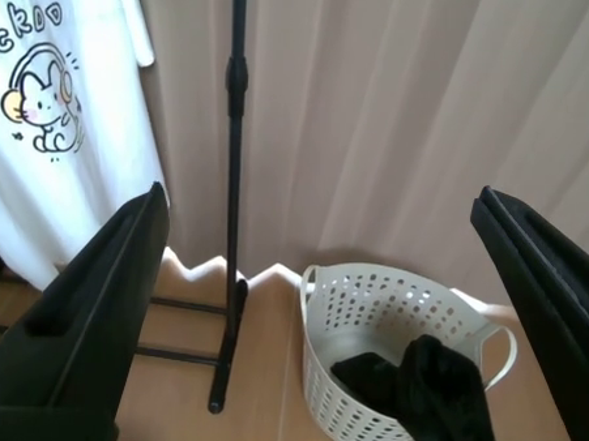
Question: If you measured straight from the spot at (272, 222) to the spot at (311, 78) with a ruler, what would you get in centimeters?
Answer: 44.4

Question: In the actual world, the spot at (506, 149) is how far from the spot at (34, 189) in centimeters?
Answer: 96.7

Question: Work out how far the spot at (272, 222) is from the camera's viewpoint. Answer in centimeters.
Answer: 116.2

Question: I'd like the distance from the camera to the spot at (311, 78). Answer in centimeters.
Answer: 83.7

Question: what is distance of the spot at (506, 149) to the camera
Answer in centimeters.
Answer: 93.0

